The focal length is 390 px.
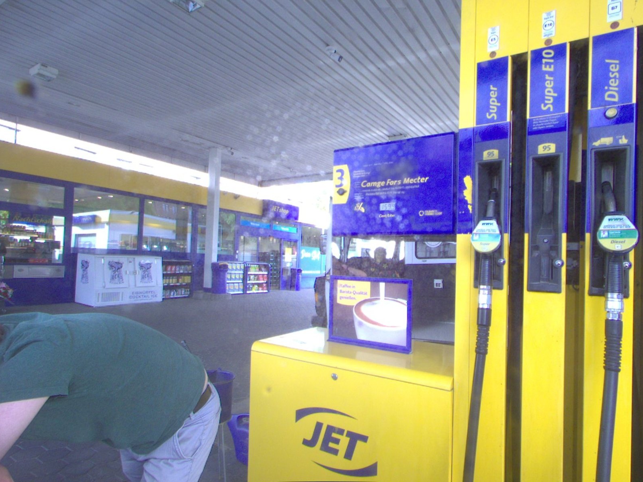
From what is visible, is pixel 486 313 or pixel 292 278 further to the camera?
pixel 292 278

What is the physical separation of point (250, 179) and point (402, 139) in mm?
16361

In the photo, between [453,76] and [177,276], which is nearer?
[453,76]

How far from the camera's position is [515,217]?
1.30 meters

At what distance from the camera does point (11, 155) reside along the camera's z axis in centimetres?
877

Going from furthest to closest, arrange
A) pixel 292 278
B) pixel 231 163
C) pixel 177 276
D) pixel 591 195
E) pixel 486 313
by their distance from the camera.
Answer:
pixel 292 278, pixel 231 163, pixel 177 276, pixel 486 313, pixel 591 195

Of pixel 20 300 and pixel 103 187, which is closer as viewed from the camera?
pixel 20 300

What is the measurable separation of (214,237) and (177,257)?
1.28 meters

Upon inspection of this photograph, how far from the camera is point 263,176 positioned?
54.9ft

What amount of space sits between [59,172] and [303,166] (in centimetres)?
763

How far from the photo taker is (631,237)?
1.06m

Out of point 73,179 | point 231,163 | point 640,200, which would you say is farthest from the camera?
point 231,163

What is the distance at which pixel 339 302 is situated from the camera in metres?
5.32

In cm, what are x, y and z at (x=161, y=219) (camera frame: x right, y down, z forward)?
(-708, -90, 1760)

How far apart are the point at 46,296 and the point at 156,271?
251cm

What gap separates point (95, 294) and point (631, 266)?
10.4m

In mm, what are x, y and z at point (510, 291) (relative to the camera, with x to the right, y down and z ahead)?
(2313, 597, 4803)

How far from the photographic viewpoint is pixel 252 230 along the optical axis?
595 inches

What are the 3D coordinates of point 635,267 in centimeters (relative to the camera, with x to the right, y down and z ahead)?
(84, 7, 105)

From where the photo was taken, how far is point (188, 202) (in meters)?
12.7

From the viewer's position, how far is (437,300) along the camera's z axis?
534 centimetres

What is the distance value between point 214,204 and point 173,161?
2881mm

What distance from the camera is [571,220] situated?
1131 millimetres
